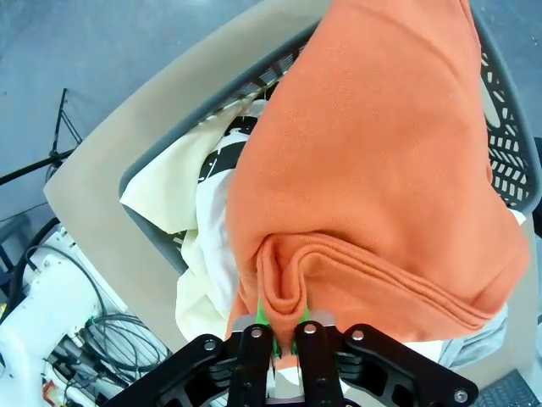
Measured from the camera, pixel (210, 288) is 22 cm away.
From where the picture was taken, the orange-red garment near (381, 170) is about 14 cm away.
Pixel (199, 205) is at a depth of 20 cm.
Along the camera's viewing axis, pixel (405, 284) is 14 cm out.
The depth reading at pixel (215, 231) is 20 cm.
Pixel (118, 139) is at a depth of 33 cm.
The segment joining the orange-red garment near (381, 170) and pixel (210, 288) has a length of 14 cm.
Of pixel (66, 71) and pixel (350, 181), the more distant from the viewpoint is pixel (66, 71).
